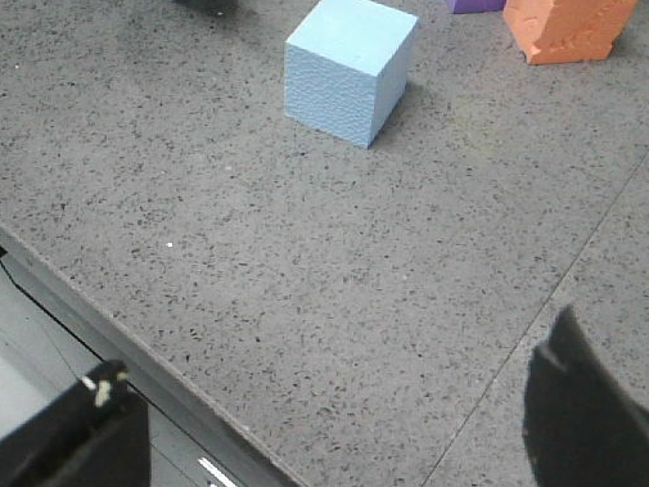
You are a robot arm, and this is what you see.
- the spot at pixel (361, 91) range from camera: 362 mm
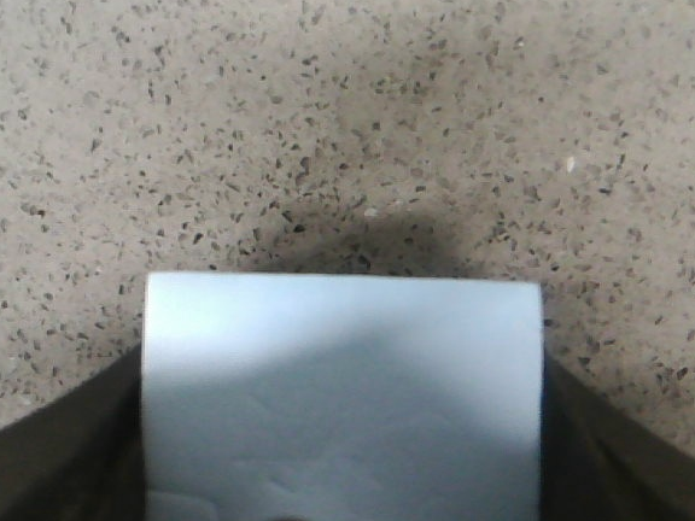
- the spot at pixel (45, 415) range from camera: 79 mm
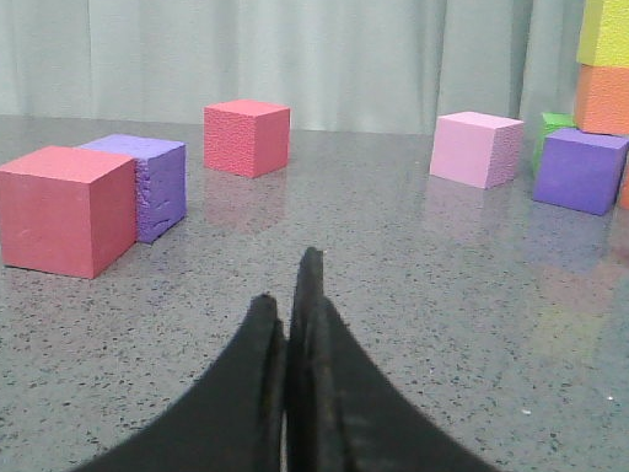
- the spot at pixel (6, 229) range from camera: 358 mm
